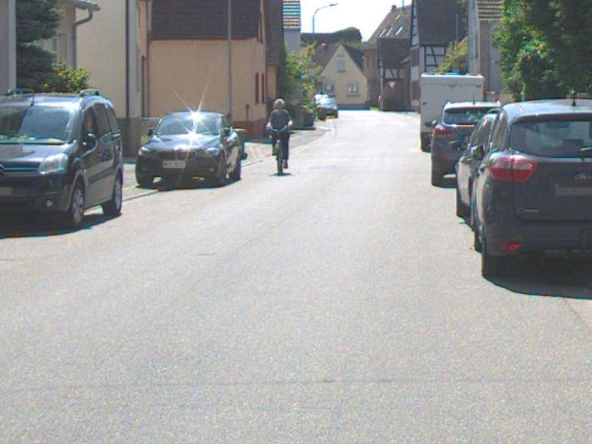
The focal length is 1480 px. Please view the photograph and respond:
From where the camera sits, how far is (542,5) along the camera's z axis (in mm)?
27751

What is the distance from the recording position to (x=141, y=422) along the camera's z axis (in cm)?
731

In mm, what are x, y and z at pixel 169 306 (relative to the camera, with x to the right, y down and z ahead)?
(-960, 608, 11535)

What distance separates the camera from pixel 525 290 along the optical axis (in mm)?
12641

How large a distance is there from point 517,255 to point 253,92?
5396cm

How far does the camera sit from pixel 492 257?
1365 cm

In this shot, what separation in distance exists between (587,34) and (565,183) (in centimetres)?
1397

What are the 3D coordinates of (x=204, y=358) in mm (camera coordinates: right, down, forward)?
(-546, 780, 9092)

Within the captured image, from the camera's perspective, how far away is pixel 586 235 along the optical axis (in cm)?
1309

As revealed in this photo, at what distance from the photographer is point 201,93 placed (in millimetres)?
67000

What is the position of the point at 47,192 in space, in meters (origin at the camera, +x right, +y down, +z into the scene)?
(-3.19, -0.38, 19.52)

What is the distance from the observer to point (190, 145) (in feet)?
102

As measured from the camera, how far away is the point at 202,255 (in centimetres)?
1571

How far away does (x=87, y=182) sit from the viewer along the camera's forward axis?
20755 mm

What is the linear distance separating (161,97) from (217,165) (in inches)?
1418
